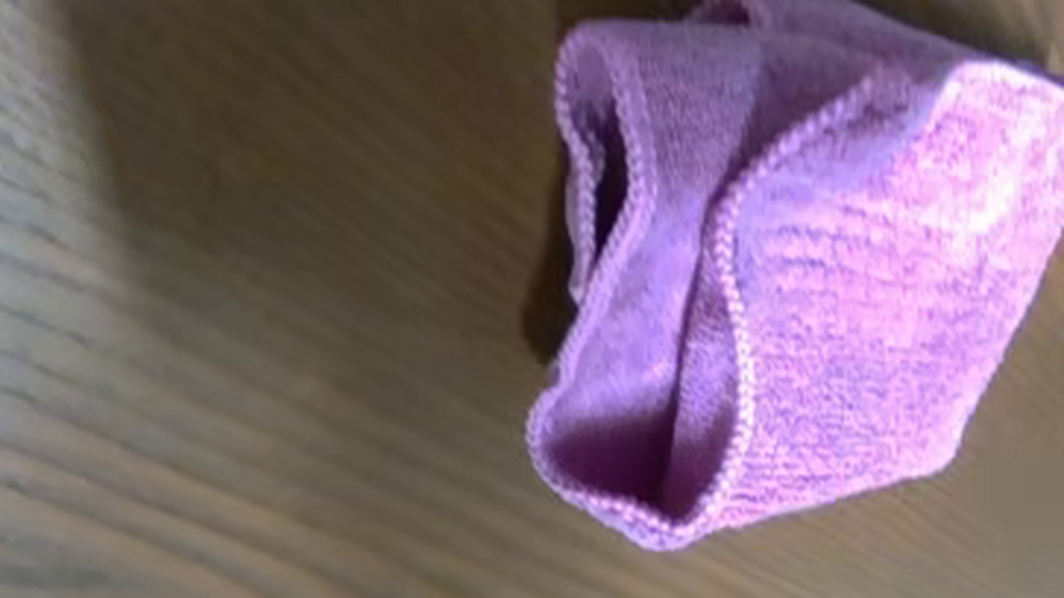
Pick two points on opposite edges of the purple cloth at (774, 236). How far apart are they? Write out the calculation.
True size ≈ 12.3 cm
Edges: (654, 546), (864, 8)
Apparent size = √((864 - 654)² + (546 - 8)²) = 578 px
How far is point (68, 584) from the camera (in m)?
0.178
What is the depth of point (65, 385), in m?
0.166
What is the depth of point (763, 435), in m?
0.207
